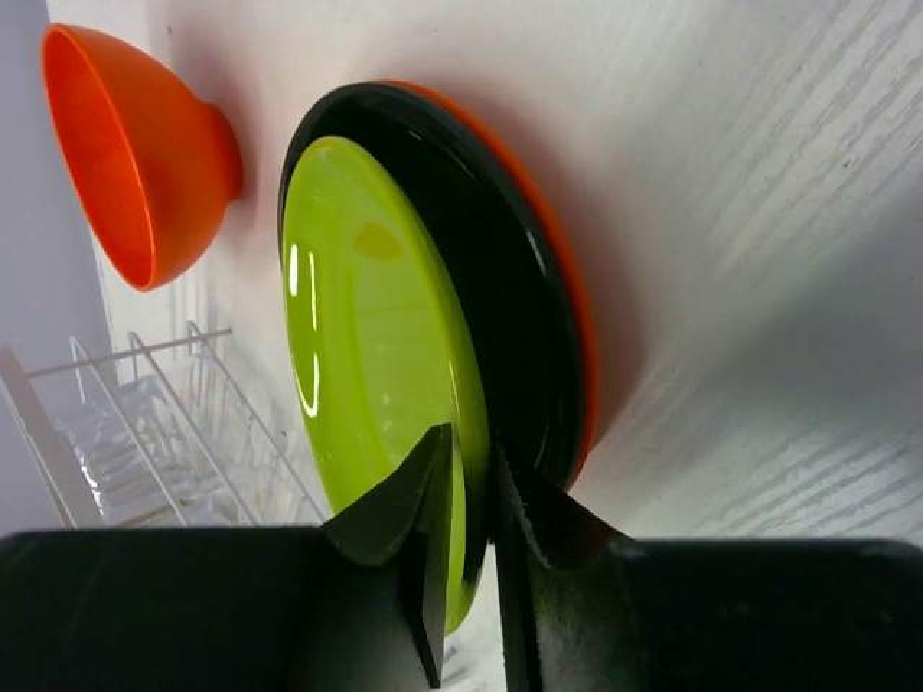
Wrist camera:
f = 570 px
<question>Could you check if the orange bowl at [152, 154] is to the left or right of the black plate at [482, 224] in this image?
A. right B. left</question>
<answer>B.</answer>
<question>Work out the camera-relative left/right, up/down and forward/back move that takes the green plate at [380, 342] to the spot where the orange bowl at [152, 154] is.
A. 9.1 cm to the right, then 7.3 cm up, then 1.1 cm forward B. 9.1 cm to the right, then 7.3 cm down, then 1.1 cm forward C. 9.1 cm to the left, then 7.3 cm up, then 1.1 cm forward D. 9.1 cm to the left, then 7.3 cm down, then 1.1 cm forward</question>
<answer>C.</answer>
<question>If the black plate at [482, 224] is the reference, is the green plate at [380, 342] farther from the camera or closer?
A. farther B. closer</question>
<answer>A.</answer>
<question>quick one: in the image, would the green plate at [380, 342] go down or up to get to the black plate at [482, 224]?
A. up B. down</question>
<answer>A.</answer>
